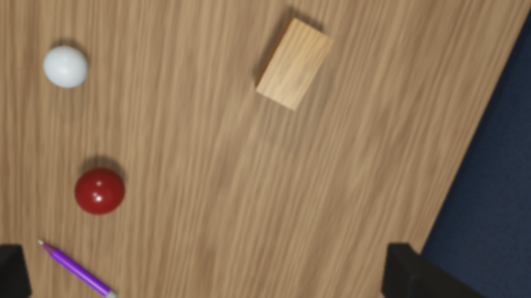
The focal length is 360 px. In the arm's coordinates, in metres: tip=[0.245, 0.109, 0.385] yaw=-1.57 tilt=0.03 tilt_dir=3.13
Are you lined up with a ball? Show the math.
Ball: at (65, 66)
Where the gripper would land: (233, 82)
Offset right in the image ≈ -0.169 m
Offset up in the image ≈ 0.022 m
Image right, in the arm's axes = (cos(yaw), sin(yaw)) = (cos(-1.57), sin(-1.57)) = (0.001, -1.000)
Image up, in the arm's axes = (-sin(yaw), cos(yaw)) = (1.000, 0.001)
Move = offset right × image right + offset up × image up = -0.169 × (0.001, -1.000) + 0.022 × (1.000, 0.001) = (0.022, 0.169) m
Target = tip + move = (0.245, 0.109) + (0.022, 0.169) = (0.267, 0.278) m
Distance to move = √(0.022² + 0.169²) = 0.170 m
Lined up (within 0.02 m)? 0.170 ≥ 0.02, so no
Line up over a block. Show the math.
Block: at (292, 63)
Where the gripper would land: (233, 82)
Offset right in the image ≈ 0.060 m
Offset up in the image ≈ 0.025 m
Image right, in the arm's axes = (cos(yaw), sin(yaw)) = (cos(-1.57), sin(-1.57)) = (0.001, -1.000)
Image up, in the arm's axes = (-sin(yaw), cos(yaw)) = (1.000, 0.001)
Move = offset right × image right + offset up × image up = 0.060 × (0.001, -1.000) + 0.025 × (1.000, 0.001) = (0.025, -0.060) m
Target = tip + move = (0.245, 0.109) + (0.025, -0.060) = (0.270, 0.049) m
Distance to move = √(0.025² + (-0.060)²) = 0.065 m
Lined up already (within 0.02 m)? 0.065 ≥ 0.02, so no
